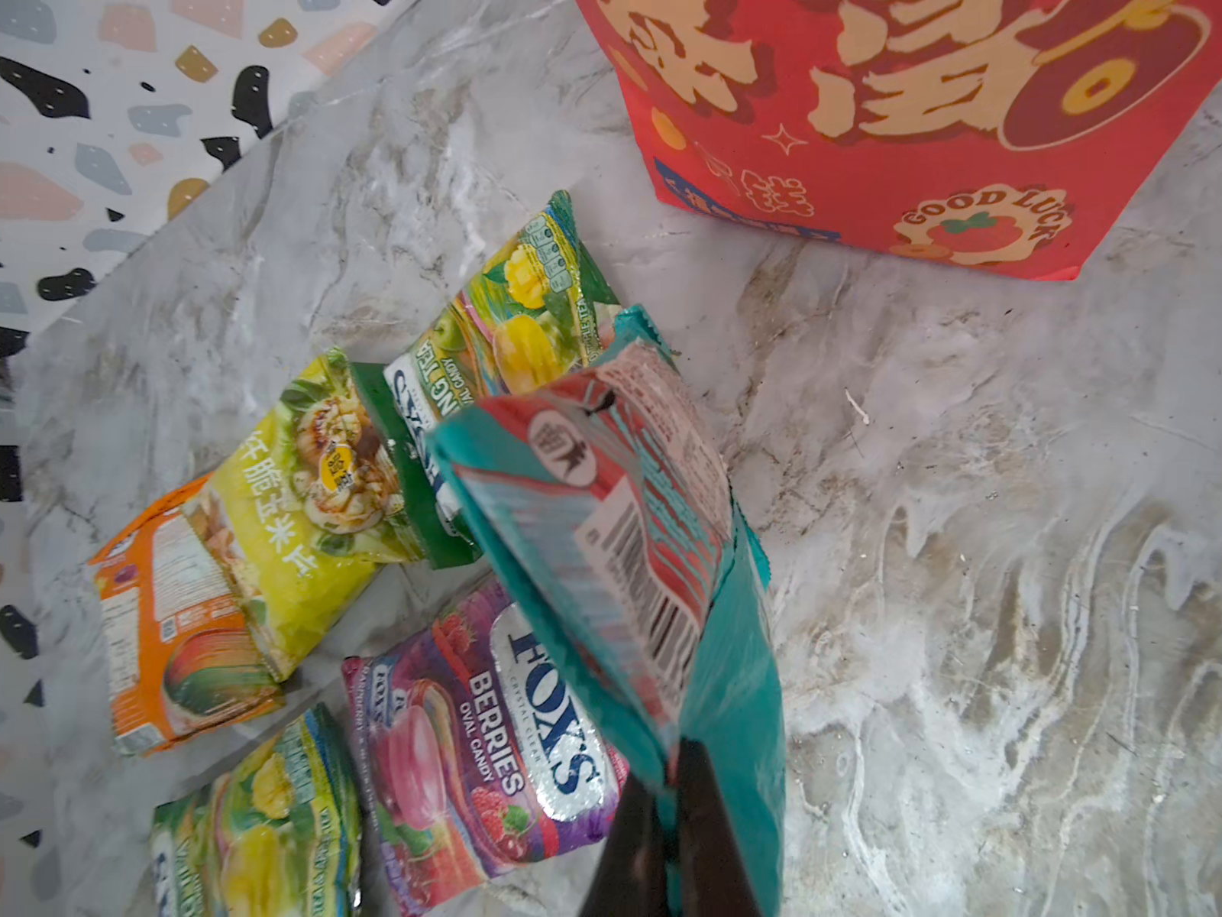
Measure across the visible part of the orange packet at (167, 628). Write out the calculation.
Physical size ~ 14.5 cm
Edges: (131, 522), (203, 731)
Size in pixels = sqrt((203 - 131)**2 + (731 - 522)**2) = 221 px
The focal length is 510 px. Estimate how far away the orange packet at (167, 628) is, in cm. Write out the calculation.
Depth = focal length * physical size / size in pixels = 510 * 14.5 / 221 = 33.5 cm
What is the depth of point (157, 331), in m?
0.41
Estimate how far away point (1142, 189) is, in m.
0.22
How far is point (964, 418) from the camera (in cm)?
22.9
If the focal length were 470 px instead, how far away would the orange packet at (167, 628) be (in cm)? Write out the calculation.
Depth = focal length * physical size / size in pixels = 470 * 14.5 / 221 = 30.8 cm
